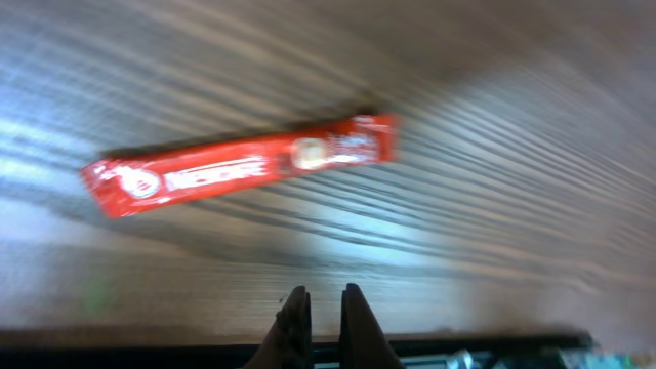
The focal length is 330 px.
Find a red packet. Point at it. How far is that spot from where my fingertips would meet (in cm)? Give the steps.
Where the fingertips would meet: at (325, 302), depth: about 9.5 cm
Red packet: at (139, 183), depth: about 15.9 cm
Ahead = object depth - fingertip depth = 15.9 - 9.5 = 6.4 cm
Right of the fingertips: about -9.0 cm
Down from the fingertips: about -3.4 cm
Straight-line distance = sqrt(ahead^2 + right^2 + down^2) = sqrt(6.4^2 + (-9.0)^2 + (-3.4)^2) = 11.6 cm
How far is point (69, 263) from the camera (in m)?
0.178
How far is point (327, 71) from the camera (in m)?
0.170
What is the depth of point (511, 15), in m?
0.187
